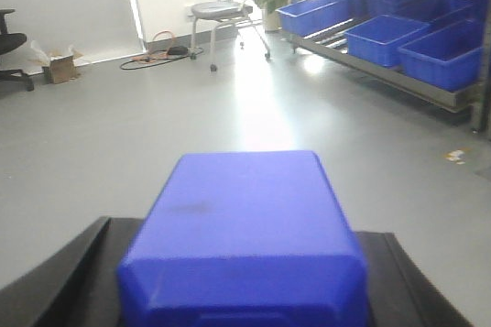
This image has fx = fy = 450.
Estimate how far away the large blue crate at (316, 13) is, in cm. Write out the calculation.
Physical span ≈ 52.1 cm
Endpoints: (281, 25), (351, 2)
Span in pixels = √((351 − 281)² + (25 − 2)²) = 74 px
Distance = focal length × physical span ÷ span in pixels = 450 × 52.1 ÷ 74 = 316.8 cm
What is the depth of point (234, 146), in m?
2.39
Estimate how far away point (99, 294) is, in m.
0.09
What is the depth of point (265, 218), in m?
0.09
